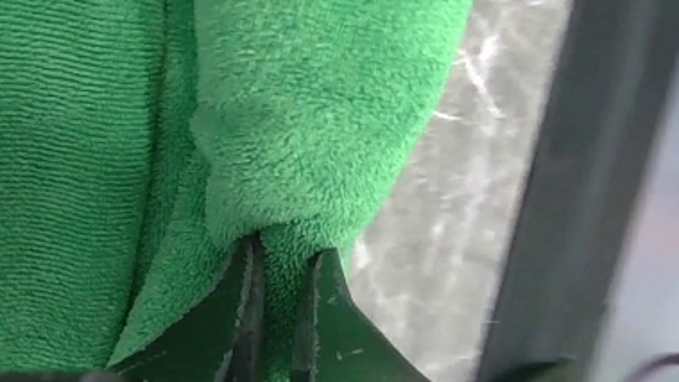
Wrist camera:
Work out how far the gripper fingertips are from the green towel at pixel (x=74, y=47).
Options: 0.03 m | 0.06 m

0.06 m

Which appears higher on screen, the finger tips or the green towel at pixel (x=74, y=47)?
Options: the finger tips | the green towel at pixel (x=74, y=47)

the green towel at pixel (x=74, y=47)

